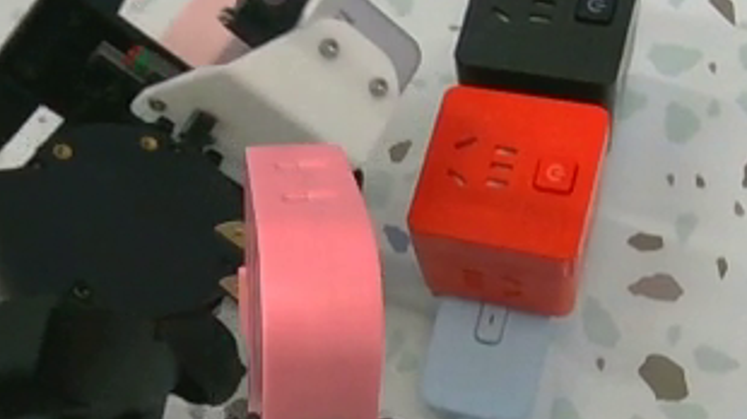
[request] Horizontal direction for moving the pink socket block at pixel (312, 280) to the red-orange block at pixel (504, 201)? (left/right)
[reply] Right.
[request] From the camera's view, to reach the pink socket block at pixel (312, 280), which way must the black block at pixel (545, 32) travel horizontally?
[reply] Left.
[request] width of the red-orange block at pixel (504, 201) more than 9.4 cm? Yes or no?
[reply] No.
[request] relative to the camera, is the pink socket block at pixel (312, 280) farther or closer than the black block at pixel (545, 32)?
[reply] Closer.
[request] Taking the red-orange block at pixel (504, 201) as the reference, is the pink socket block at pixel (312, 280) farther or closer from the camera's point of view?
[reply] Closer.
